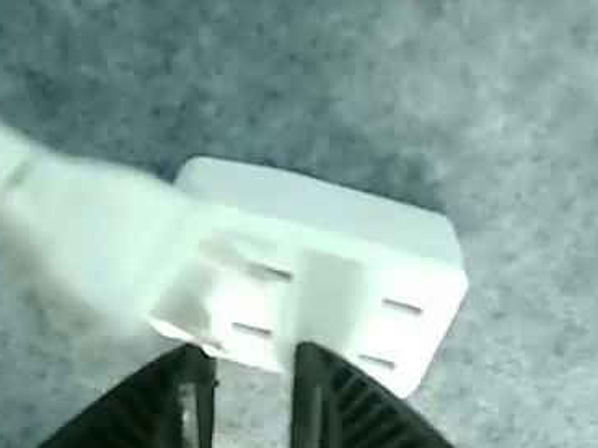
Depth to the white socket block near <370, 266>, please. About 4.3 inches.
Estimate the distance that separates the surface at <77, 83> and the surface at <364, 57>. About 1.6 inches.
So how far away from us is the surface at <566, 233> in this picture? About 4.6 inches.
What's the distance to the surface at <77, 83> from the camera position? About 4.2 inches.
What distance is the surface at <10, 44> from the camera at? About 4.1 inches.
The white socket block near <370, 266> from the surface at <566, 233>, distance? About 1.3 inches.
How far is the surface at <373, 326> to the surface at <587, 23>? About 2.1 inches.
